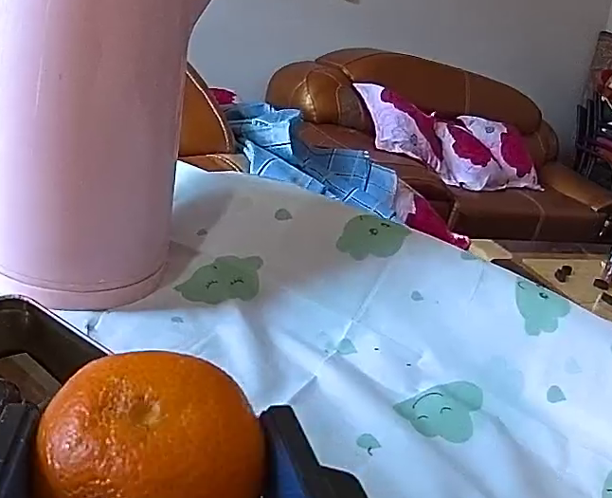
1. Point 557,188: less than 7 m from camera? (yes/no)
yes
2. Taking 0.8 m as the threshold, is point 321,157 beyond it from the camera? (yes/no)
yes
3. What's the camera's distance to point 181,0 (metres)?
approx. 0.31 m
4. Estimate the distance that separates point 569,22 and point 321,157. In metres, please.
approx. 3.15 m
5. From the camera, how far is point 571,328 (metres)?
approx. 0.37 m
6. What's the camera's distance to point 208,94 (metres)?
approx. 1.32 m
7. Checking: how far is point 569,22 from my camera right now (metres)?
approx. 3.72 m
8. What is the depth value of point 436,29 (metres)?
approx. 3.12 m
